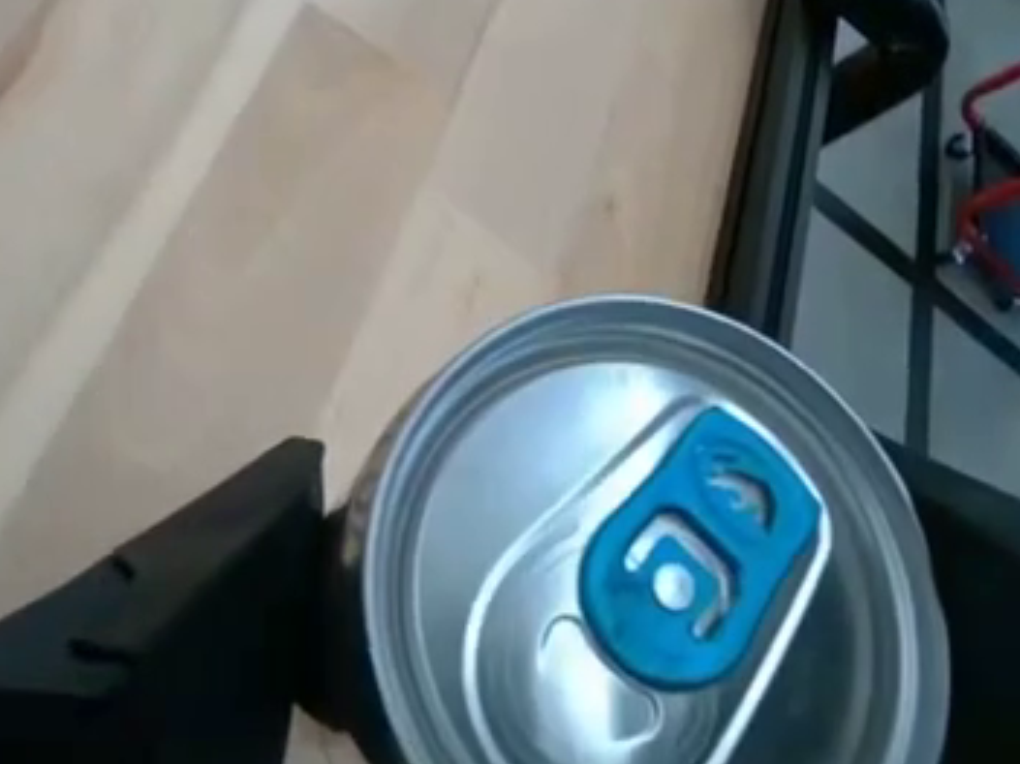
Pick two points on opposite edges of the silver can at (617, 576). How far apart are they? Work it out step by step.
Actual size: about 5.4 cm
Opposite edges: (350, 576), (928, 576)
Size in pixels = 928 - 350 = 578 px
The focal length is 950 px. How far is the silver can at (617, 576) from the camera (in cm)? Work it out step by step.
Depth = focal length * actual size / size in pixels = 950 * 5.4 / 578 = 8.9 cm
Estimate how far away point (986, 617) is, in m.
0.080
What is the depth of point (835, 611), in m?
0.095
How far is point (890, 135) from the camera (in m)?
2.103
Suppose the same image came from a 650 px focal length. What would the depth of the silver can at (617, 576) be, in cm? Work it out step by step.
Depth = focal length * actual size / size in pixels = 650 * 5.4 / 578 = 6.1 cm
